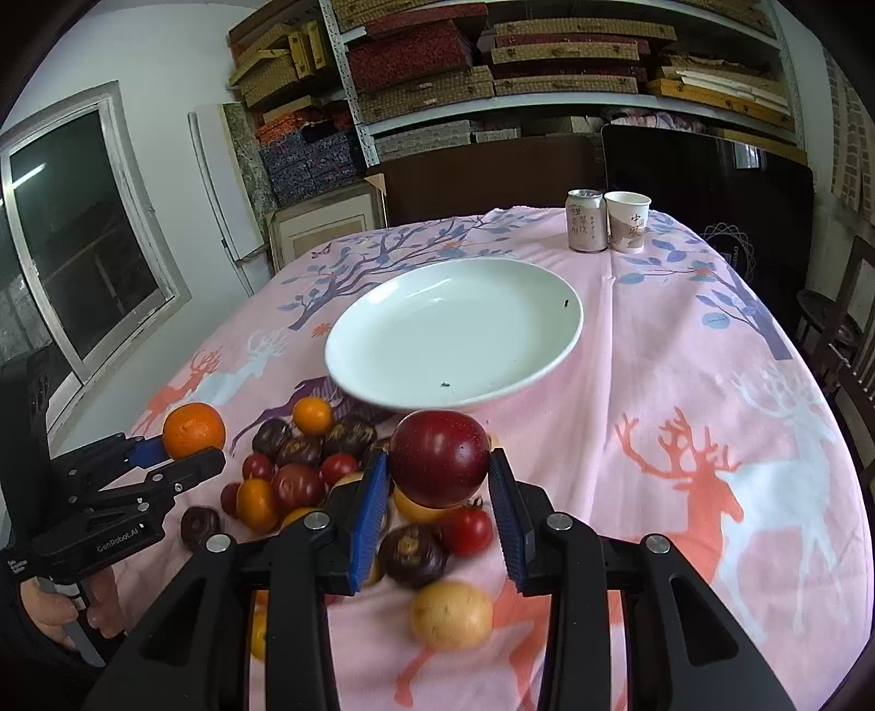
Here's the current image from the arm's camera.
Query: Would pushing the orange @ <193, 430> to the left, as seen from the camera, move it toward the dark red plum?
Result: No.
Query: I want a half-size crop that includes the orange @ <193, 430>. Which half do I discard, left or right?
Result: Right.
